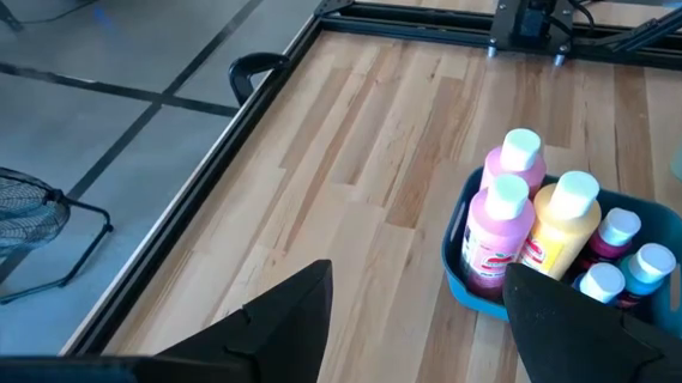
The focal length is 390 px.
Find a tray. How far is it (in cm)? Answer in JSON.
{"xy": [663, 226], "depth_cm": 36.0}
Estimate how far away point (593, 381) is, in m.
0.068
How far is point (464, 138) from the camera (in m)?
0.532
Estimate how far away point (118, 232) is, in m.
1.527
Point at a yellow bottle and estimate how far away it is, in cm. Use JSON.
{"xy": [567, 208], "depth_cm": 27.1}
